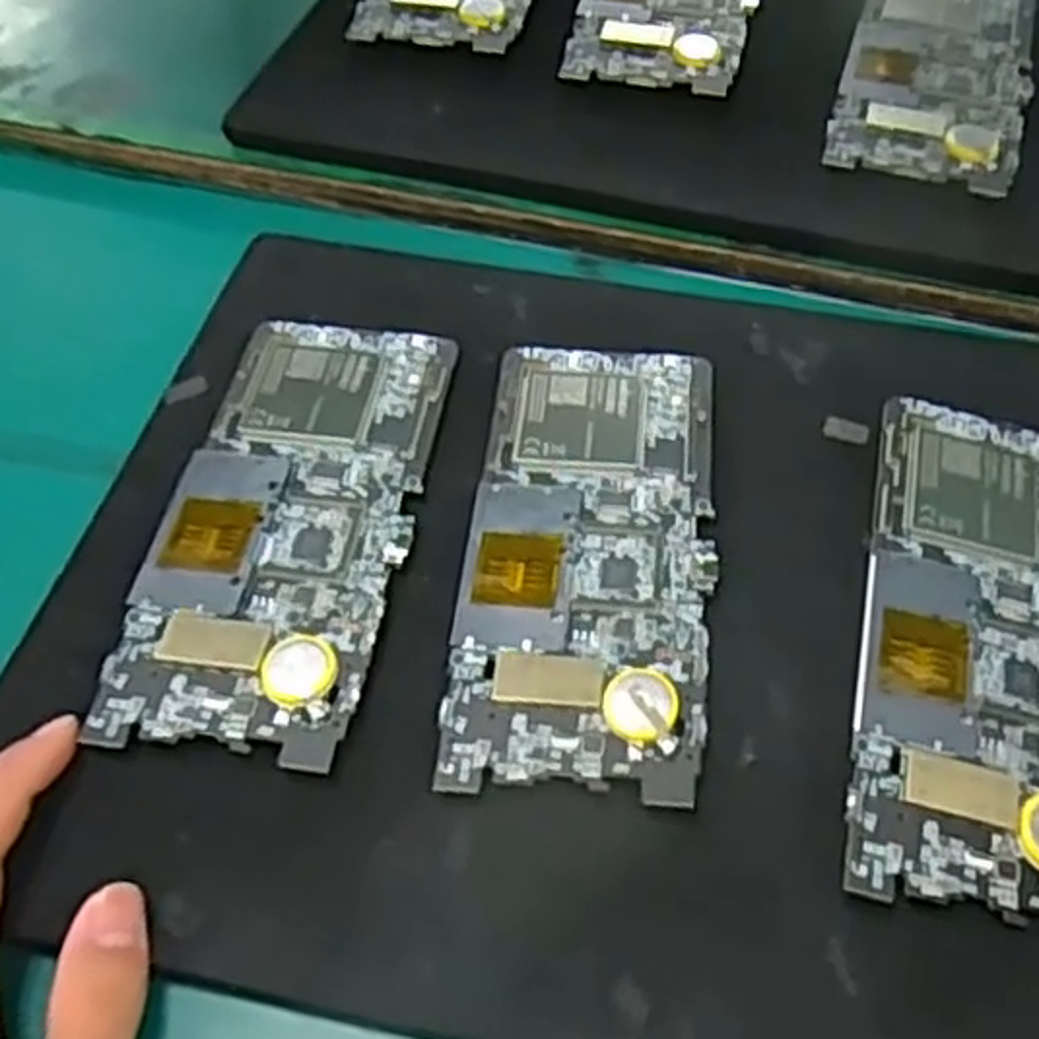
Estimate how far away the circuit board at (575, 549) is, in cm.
33.9
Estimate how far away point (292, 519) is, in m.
0.341
